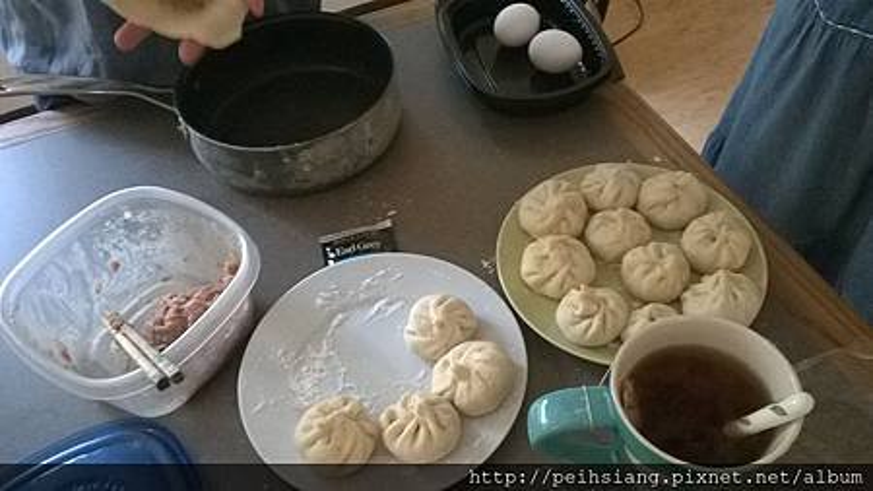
> Tell me if the steamed bun on white plate at [336, 431] would slide into a 10 centimeters opening without touching the sides.
A: No B: Yes
B
> Do you know how wide the white ceramic plate at [606, 272] is?
A: 20 centimeters B: 9 centimeters C: 97 centimeters D: 44 centimeters
A
> Before the grasp: does the white egg at [553, 51] fit within a 2 centimeters grip aperture?
A: No B: Yes
A
> If you measured straight from the white ceramic plate at [606, 272] to the steamed bun on white plate at [336, 431] with a ruler, what would you get?
A: 26 centimeters B: 52 centimeters C: 103 centimeters
A
